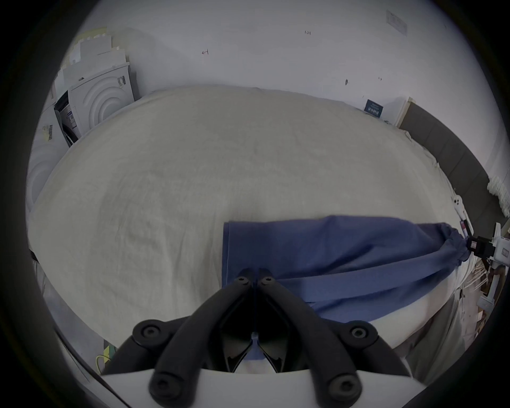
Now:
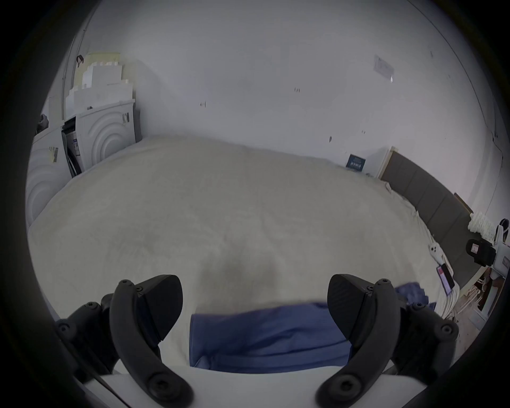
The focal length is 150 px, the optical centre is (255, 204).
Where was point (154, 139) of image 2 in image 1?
[154, 93]
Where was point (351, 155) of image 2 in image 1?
[369, 101]
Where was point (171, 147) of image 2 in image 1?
[176, 93]
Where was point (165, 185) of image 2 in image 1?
[174, 118]
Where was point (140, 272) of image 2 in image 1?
[144, 202]
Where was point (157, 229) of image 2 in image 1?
[167, 153]
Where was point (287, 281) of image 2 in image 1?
[339, 197]
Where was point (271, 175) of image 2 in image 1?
[291, 105]
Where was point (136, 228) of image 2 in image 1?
[141, 158]
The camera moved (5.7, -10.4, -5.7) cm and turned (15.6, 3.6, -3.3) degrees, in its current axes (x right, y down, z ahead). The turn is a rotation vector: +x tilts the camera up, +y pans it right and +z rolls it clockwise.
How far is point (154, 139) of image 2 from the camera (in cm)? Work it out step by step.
In image 1: (154, 93)
Lens distortion: too large to triangulate
Depth ≈ 87.0 cm
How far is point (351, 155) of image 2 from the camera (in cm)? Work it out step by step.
In image 1: (369, 101)
Lens distortion: too large to triangulate
Depth ≈ 105.7 cm
